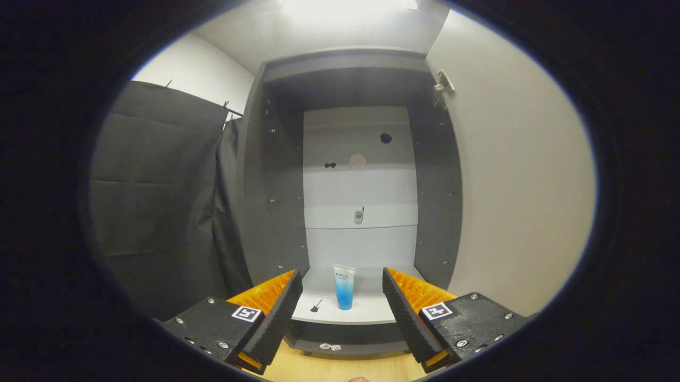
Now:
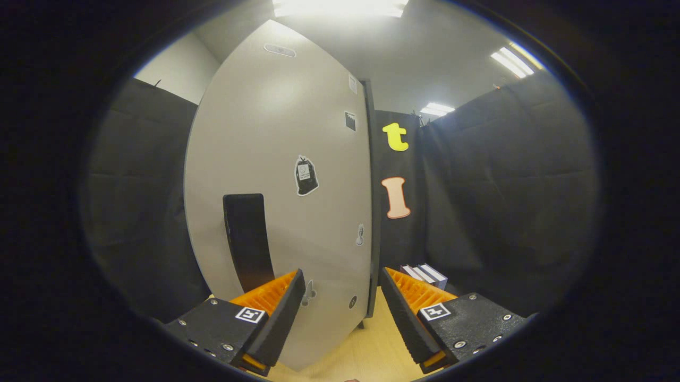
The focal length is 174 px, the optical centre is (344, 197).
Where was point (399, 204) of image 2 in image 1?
hidden
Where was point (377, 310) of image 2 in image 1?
hidden
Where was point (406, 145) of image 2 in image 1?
hidden
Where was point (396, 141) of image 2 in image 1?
hidden
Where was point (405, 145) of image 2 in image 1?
hidden
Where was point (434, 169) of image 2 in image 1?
hidden
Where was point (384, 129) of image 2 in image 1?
hidden
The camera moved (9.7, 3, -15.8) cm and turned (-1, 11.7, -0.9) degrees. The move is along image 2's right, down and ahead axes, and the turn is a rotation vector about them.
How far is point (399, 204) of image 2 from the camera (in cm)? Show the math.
Same point in image 1: hidden, so can't triangulate
Depth by eye ≈ 114.6 cm
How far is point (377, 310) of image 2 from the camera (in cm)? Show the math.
Same point in image 1: hidden, so can't triangulate
Depth by eye ≈ 56.4 cm
